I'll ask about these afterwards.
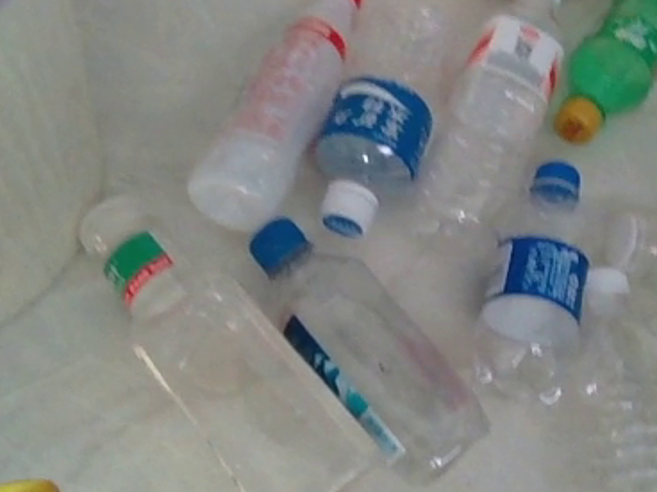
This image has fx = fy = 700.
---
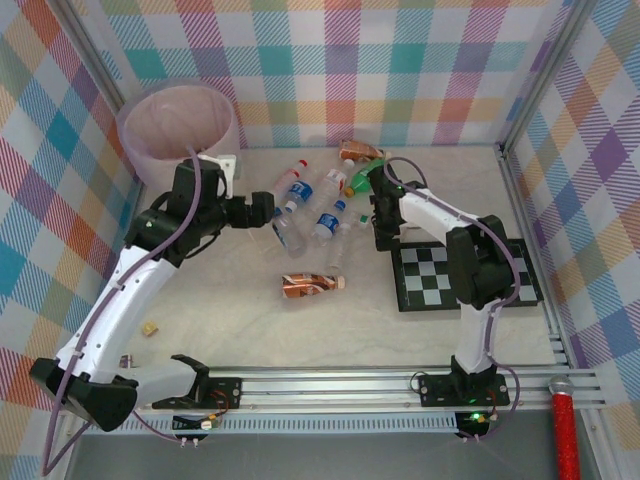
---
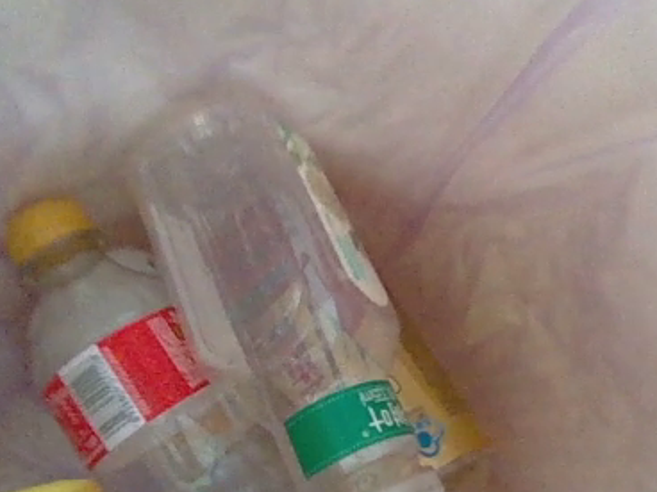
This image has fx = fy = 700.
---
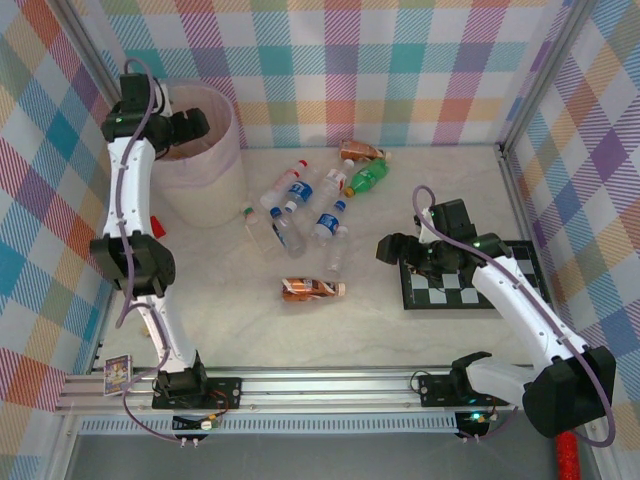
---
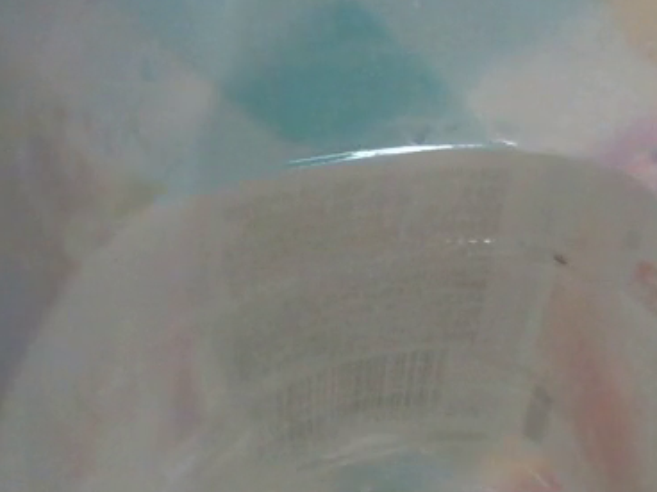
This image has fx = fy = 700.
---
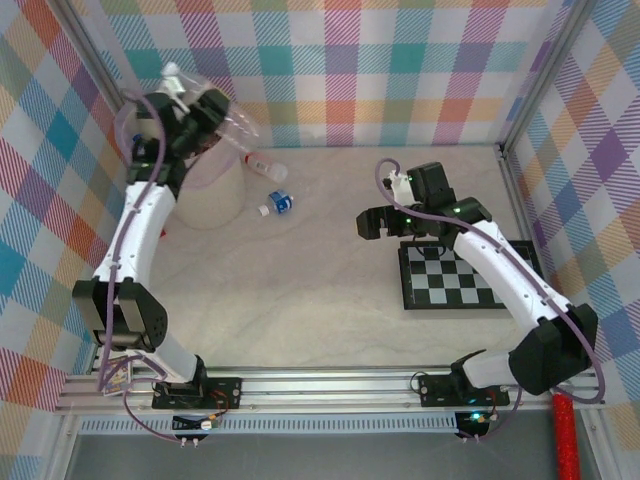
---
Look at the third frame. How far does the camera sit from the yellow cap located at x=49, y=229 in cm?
25.6
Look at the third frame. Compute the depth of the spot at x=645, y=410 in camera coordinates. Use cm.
20.5
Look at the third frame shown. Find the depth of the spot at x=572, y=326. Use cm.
24.0
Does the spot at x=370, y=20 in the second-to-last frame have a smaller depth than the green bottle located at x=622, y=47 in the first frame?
Yes
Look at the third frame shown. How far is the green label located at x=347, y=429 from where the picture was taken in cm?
20.6
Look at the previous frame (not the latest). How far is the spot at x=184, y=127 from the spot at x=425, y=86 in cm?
12.9
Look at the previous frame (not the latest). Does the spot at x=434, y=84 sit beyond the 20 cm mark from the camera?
Yes
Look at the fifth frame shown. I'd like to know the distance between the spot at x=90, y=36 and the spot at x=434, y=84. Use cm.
17.1
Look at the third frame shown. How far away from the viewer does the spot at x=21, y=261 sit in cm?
26.0
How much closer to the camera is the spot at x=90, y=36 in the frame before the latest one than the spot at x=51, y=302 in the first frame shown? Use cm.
5.8
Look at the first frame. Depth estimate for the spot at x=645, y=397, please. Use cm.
41.1
